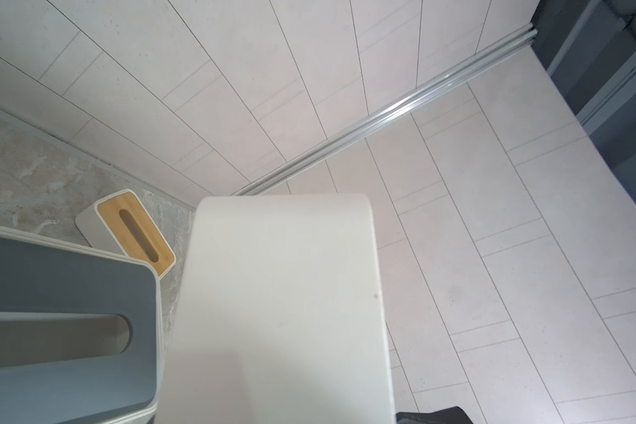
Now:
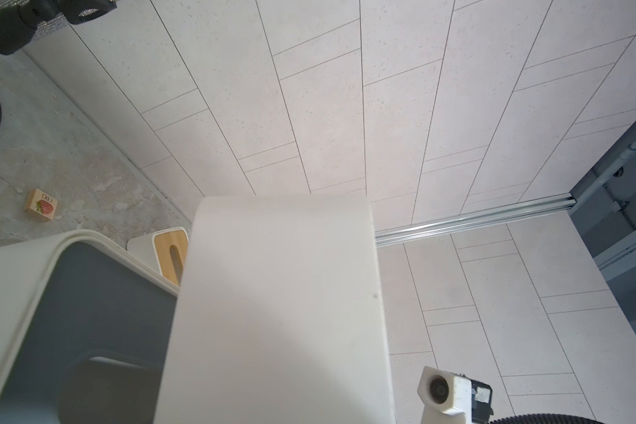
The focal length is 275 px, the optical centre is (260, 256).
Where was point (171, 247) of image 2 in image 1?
[121, 211]
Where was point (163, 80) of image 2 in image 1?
[39, 34]
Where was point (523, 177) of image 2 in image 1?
[473, 21]
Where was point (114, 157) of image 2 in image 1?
[31, 137]
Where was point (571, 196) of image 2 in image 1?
[532, 26]
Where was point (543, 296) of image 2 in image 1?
[509, 149]
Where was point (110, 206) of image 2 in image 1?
[44, 188]
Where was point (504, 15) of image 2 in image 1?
out of view
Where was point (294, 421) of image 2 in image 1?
moved
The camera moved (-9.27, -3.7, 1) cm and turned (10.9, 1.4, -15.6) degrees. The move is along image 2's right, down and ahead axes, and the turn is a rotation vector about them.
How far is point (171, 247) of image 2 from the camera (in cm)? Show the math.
Match in image 1: (121, 211)
Lens distortion: small
With the camera's turn undone = (121, 211) rotated by (-10.9, -1.4, 15.6) degrees = (126, 227)
Disparity in x = 126 - 171 = -45 px
Pixels from centre = 126 - 260 = -134 px
Depth = (focal length · move right - pixels from centre · move ahead) / disparity = (275 · (-9.27) - (-134) · 1) / (-45) = (-2549.25 - (-134)) / (-45) = -2415.25 / (-45) = 53.7 cm
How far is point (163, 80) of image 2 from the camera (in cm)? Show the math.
Match in image 1: (39, 34)
Lens distortion: small, but non-square pixels can throw off triangulation
Depth by eye ≈ 44.8 cm
